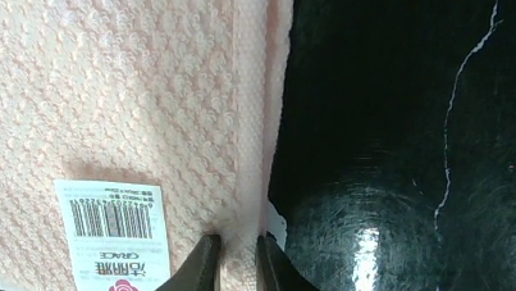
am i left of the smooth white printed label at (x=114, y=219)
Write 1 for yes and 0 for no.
0
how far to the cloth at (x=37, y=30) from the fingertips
about 7.9 cm
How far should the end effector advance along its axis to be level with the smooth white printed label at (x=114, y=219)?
about 0.7 cm
